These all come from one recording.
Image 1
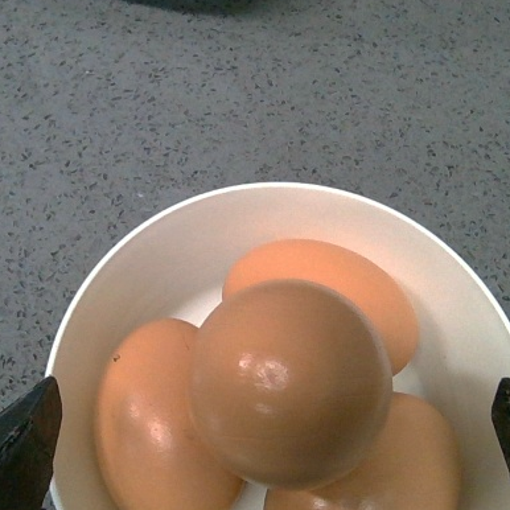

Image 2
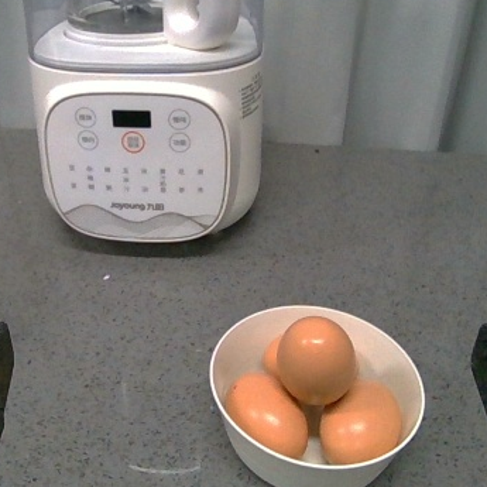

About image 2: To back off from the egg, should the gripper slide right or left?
left
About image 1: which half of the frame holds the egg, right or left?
left
